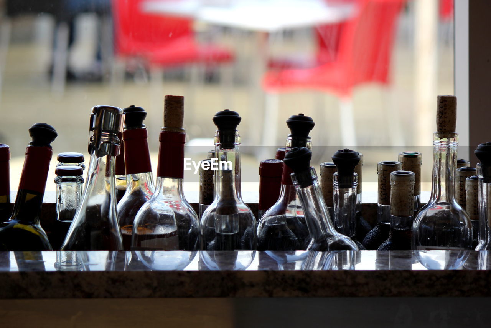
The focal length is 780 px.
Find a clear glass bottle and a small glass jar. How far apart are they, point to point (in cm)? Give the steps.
Clear glass bottle: at (443, 201), depth ≈ 102.8 cm
Small glass jar: at (68, 191), depth ≈ 106.1 cm
Difference across the image ≈ 50.0 cm
Depth difference = 106.1 - 102.8 = 3.3 cm
Straight-line distance = sqrt(difference across the image^2 + depth difference^2) = sqrt(50.0^2 + 3.3^2) = 50.1 cm
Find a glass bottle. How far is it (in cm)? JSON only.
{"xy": [169, 193], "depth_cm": 100.5}
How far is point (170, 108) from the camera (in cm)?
96.8
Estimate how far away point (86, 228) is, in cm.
96.9
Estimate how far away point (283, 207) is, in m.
1.03
